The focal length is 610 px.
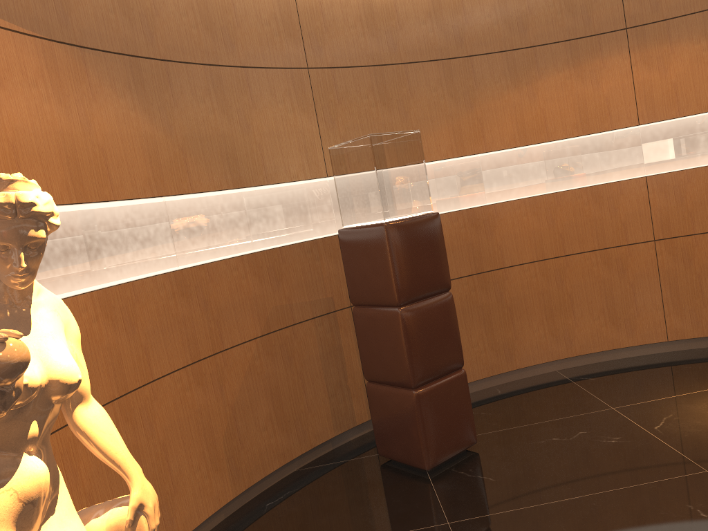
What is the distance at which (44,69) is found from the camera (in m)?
2.72

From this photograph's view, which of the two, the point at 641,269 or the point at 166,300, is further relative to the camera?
the point at 641,269

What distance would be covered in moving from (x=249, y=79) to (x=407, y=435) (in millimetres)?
2400

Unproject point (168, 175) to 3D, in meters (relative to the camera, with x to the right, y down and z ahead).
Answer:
(-1.01, -0.49, 3.34)

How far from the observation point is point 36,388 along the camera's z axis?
1.45 metres

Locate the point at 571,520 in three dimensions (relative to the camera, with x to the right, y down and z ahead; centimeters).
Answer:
(102, 119, 287)

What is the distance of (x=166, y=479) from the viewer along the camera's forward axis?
10.1 feet

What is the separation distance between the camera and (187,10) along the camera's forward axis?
11.7ft

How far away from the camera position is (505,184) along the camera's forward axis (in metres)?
4.83

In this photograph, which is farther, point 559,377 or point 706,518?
point 559,377

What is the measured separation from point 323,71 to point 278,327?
1788 millimetres

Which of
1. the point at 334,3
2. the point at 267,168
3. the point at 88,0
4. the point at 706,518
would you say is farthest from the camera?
the point at 334,3

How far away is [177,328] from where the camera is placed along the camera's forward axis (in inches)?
129

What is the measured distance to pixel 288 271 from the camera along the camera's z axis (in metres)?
3.99

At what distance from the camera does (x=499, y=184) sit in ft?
15.8

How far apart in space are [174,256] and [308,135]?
1.35 m

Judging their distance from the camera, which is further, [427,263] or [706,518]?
[427,263]

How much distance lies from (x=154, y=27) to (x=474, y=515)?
10.1 ft

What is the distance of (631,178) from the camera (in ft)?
16.0

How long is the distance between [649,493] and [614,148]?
2.83m

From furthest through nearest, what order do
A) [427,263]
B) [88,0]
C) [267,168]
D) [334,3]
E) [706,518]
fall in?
1. [334,3]
2. [267,168]
3. [427,263]
4. [88,0]
5. [706,518]

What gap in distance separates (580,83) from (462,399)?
273 centimetres

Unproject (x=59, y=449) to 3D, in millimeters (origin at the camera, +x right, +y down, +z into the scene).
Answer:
(-1200, 752, 2502)
